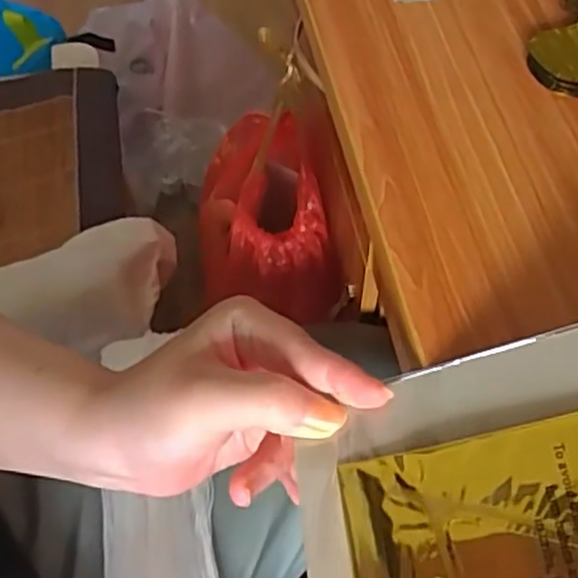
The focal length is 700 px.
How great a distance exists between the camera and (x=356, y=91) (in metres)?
0.343

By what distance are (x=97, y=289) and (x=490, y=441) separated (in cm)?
42.9

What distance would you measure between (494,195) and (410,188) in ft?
0.126

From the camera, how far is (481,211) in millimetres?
305

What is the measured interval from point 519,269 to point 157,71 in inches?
37.35

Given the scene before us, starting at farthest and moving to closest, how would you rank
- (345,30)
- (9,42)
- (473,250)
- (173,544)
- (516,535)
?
(9,42)
(173,544)
(345,30)
(473,250)
(516,535)

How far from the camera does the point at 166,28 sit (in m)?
1.137

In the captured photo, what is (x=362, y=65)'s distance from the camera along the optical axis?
35.3 centimetres

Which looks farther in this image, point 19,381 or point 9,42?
point 9,42

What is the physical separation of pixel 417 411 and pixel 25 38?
998 millimetres

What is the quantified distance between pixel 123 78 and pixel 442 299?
2.980 feet

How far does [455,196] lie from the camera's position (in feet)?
1.012

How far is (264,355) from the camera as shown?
0.960 feet

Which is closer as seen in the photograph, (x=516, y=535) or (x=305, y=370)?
(x=516, y=535)

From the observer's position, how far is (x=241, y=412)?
273mm

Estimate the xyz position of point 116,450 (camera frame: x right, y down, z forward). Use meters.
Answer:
(-0.069, 0.065, 0.303)

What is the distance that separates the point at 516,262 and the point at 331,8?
184mm

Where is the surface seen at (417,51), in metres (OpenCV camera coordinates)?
(0.067, -0.125, 0.355)

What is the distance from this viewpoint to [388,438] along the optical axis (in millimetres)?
267

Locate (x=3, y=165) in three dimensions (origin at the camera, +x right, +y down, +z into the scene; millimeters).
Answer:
(-287, -127, 736)

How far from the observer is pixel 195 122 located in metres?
1.036

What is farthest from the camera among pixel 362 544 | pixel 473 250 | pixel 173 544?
pixel 173 544

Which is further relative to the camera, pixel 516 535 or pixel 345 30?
pixel 345 30
